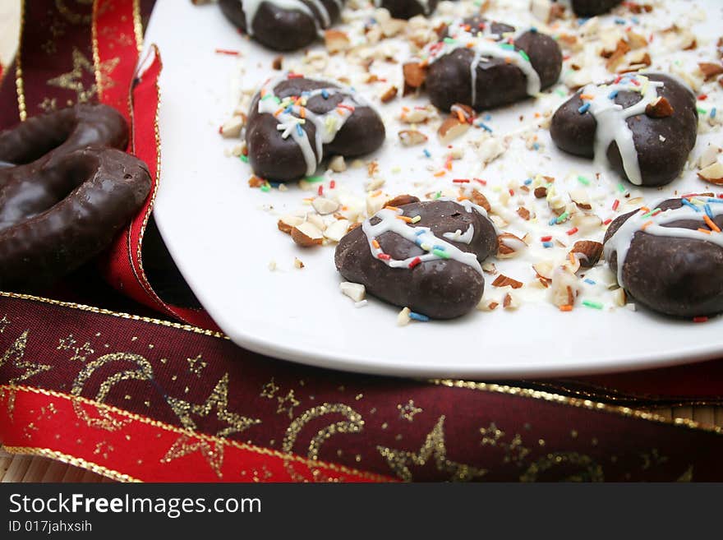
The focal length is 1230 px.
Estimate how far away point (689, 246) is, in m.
0.327
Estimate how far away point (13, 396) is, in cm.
34.8
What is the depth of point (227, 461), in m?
0.328
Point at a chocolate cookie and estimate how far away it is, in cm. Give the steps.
Pixel: (421, 256)
Edge pixels: (334, 257), (495, 251)
Apparent size = sqrt((495 - 334)^2 + (257 - 251)^2) = 161 px
Real size ≈ 4.5 cm
Distance = focal length * real size / apparent size = 1230 * 4.5 / 161 = 34.4 cm
